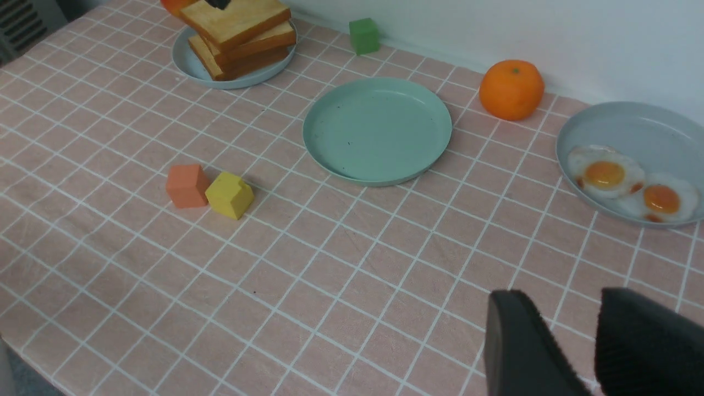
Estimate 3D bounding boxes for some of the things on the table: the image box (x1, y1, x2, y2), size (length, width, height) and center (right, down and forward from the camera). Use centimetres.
yellow block: [205, 172, 254, 219]; [3.7, 3.6, 3.8]; [-13.7, 0.1, 57.2] cm
orange block: [166, 164, 211, 208]; [4.0, 3.5, 3.9]; [-18.7, -1.1, 58.7] cm
green plate: [303, 78, 452, 186]; [17.4, 17.2, 1.6]; [3.2, -8.9, 63.8] cm

